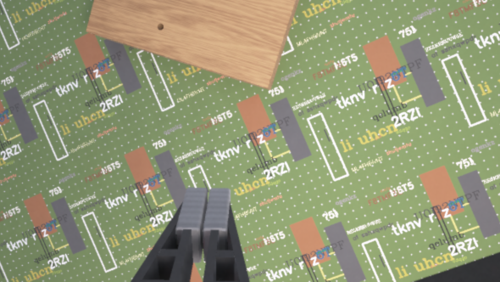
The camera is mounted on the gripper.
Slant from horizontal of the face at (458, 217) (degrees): 0
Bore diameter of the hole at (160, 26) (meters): 0.007
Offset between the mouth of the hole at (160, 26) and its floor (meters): 0.011
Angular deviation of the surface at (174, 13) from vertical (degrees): 90
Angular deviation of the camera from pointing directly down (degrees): 10
